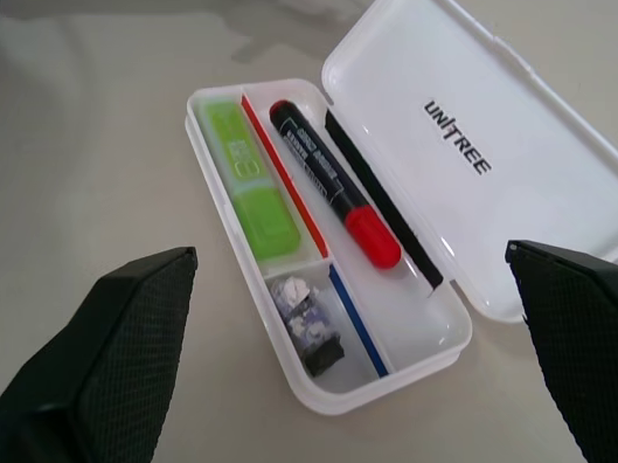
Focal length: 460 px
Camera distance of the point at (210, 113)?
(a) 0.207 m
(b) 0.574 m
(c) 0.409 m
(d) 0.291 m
(d)
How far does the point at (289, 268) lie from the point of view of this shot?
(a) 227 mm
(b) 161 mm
(a)
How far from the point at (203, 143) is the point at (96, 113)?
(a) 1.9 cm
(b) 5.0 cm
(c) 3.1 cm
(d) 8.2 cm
(d)
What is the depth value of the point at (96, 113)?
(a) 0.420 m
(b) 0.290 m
(b)
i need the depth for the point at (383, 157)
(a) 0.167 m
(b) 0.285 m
(b)
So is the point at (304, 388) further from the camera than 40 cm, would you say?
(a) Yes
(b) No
(b)
